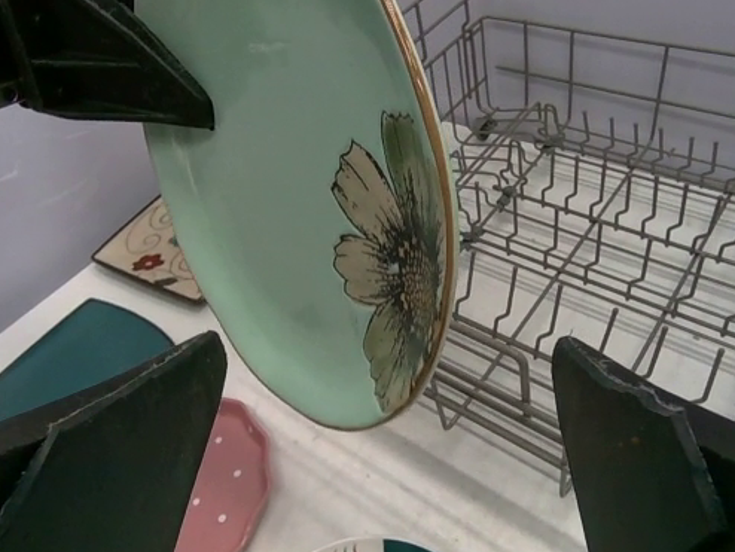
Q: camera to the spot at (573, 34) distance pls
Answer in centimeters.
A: about 66.0cm
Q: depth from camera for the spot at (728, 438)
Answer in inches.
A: about 3.1in
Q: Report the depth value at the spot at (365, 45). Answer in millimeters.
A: about 167mm
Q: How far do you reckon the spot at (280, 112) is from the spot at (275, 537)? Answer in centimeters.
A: about 40.2cm
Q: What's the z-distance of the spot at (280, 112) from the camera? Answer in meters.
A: about 0.216m
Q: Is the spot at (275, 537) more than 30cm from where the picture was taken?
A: yes
